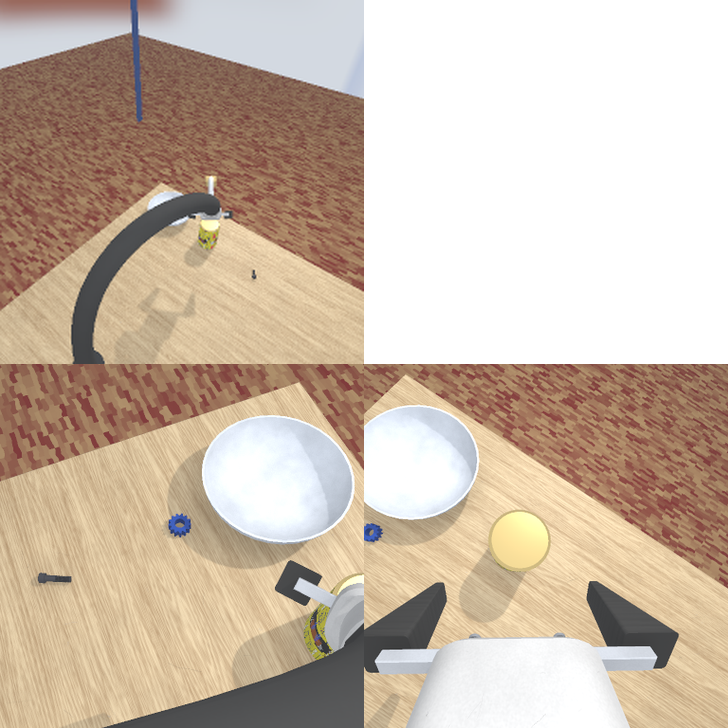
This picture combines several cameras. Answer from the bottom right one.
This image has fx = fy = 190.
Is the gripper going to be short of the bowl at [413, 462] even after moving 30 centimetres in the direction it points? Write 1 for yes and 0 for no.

0

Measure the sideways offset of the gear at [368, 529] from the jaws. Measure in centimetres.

Left: 23.6 centimetres.

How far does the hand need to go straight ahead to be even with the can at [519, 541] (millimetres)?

99 millimetres.

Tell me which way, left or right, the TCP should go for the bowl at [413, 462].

Left.

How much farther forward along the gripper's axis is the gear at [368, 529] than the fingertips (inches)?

7.3 inches.

